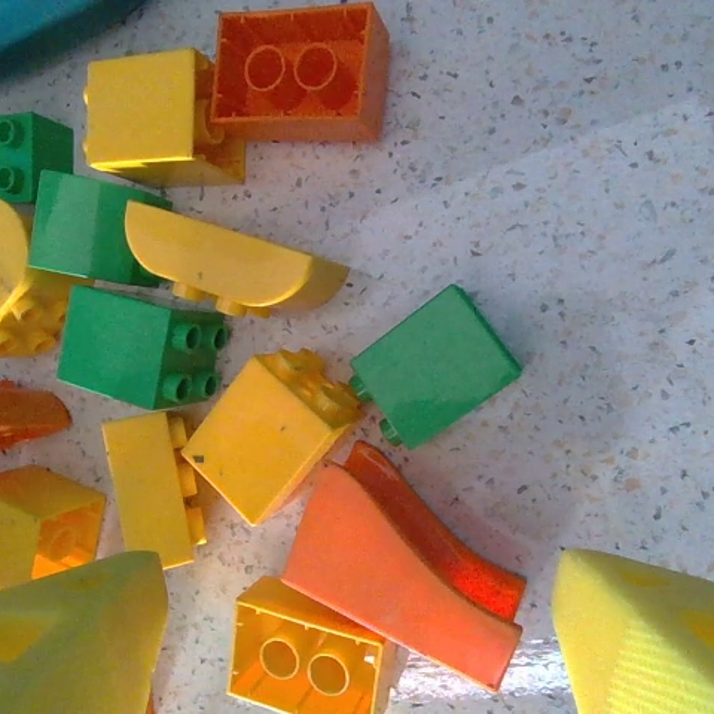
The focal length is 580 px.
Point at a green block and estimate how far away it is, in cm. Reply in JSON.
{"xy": [441, 363], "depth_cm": 16.2}
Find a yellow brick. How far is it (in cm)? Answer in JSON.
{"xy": [281, 415], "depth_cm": 16.1}
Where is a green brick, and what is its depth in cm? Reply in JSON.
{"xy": [11, 148], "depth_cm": 20.4}
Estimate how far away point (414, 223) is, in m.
0.179
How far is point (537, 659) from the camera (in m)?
0.172
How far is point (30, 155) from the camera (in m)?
0.202
